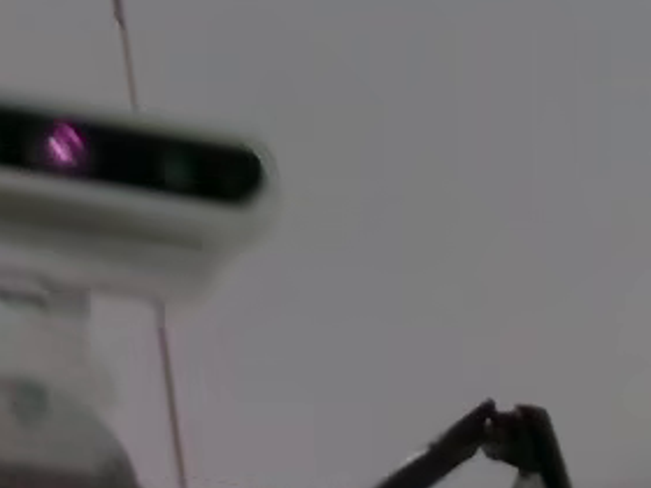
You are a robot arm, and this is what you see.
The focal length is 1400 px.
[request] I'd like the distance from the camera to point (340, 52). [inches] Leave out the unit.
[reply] 29.2
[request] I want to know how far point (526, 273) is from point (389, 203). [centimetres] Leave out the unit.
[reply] 8.9
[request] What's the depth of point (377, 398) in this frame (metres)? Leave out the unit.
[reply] 0.797
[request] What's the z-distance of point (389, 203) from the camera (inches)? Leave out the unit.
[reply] 30.3
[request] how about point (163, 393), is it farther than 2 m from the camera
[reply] no
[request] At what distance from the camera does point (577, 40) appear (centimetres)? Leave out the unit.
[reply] 77.1
